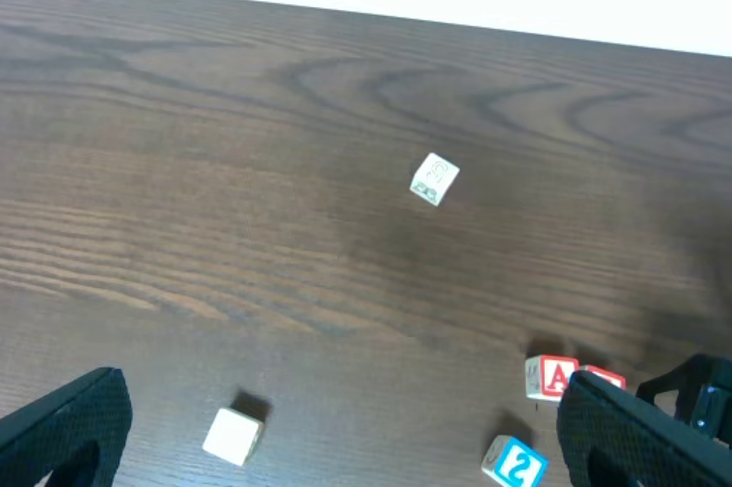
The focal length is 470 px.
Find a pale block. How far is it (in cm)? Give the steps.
Position in the image: (438, 172)
Edge pixels: (422, 196), (444, 161)
Size in the image = sqrt((444 - 422)^2 + (196 - 161)^2) = 41 px
Actual size ≈ 3.7 cm
Depth = focal length * actual size / size in the image = 470 * 3.7 / 41 = 42.4 cm
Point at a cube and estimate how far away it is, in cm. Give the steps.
Position in the image: (232, 435)
Edge pixels: (222, 459), (242, 414)
Size in the image = sqrt((242 - 222)^2 + (459 - 414)^2) = 49 px
Actual size ≈ 3.3 cm
Depth = focal length * actual size / size in the image = 470 * 3.3 / 49 = 31.7 cm
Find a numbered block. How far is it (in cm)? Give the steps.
Position in the image: (549, 369)
Edge pixels: (548, 399), (552, 356)
Size in the image = sqrt((552 - 548)^2 + (399 - 356)^2) = 43 px
Actual size ≈ 3.2 cm
Depth = focal length * actual size / size in the image = 470 * 3.2 / 43 = 35.0 cm
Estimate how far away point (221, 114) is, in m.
0.465
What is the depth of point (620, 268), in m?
0.414
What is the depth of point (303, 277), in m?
0.405
